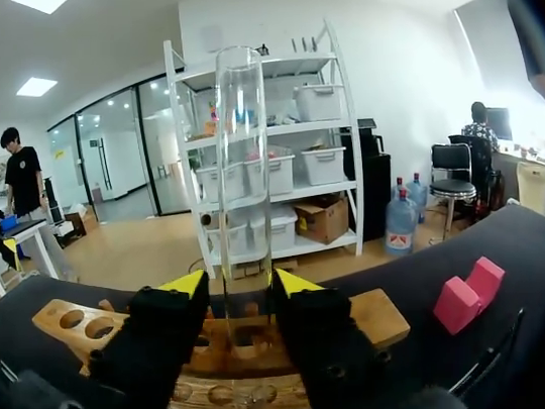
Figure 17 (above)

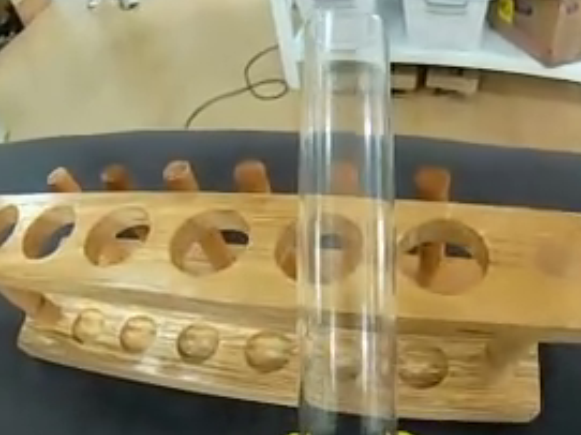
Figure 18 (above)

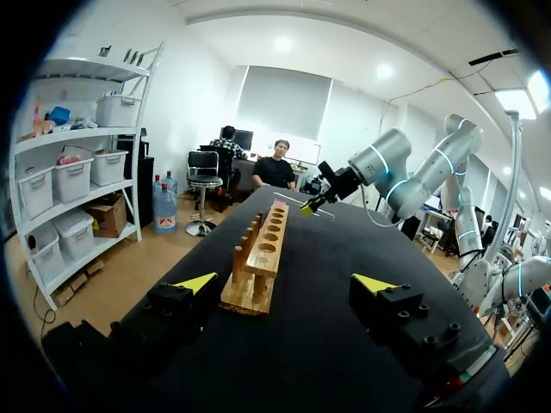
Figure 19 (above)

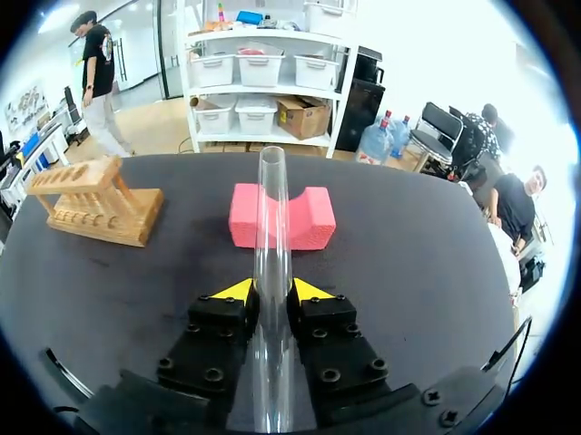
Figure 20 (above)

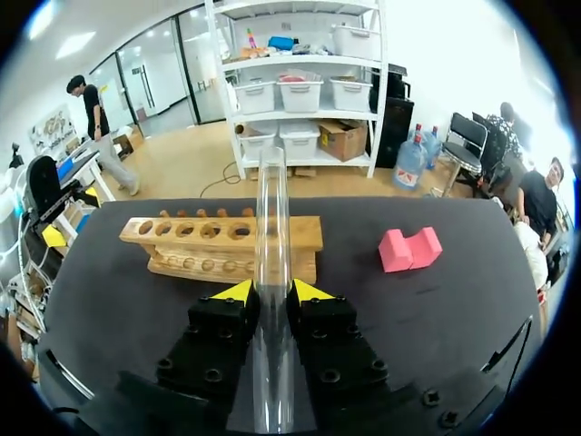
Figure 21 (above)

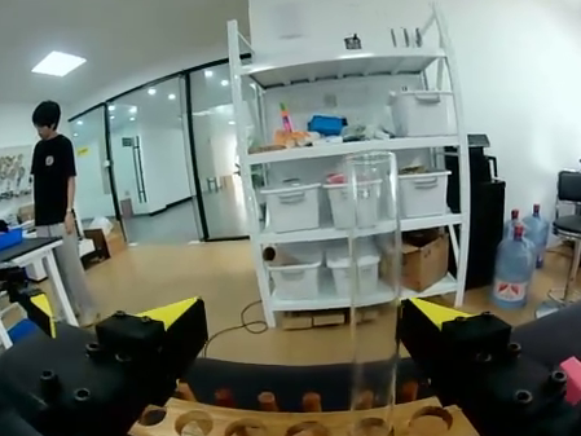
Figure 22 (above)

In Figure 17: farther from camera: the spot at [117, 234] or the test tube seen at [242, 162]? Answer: spot at [117, 234]
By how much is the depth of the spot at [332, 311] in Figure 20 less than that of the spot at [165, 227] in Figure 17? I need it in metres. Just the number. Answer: 2.63
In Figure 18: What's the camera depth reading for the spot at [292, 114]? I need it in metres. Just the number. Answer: 1.54
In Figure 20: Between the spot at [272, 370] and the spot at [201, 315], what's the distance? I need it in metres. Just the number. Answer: 0.05
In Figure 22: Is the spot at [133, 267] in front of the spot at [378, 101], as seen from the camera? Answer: no
